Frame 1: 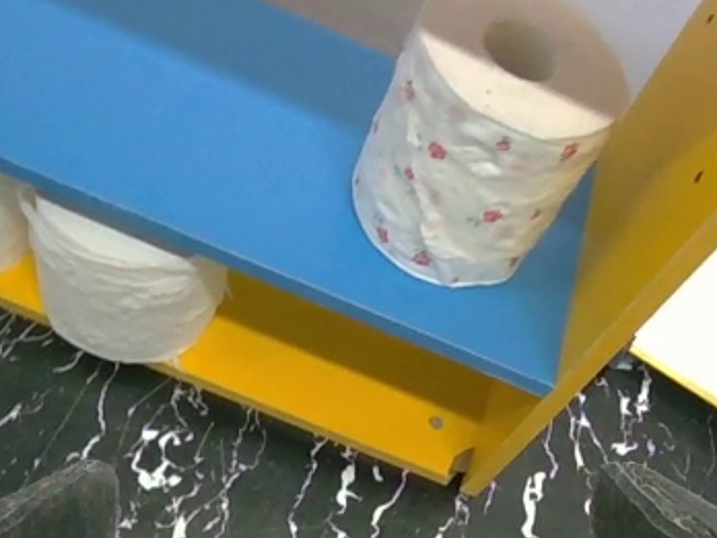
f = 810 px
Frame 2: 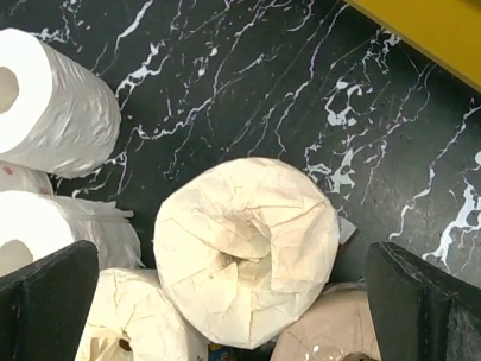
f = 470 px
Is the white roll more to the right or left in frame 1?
right

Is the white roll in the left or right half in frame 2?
left

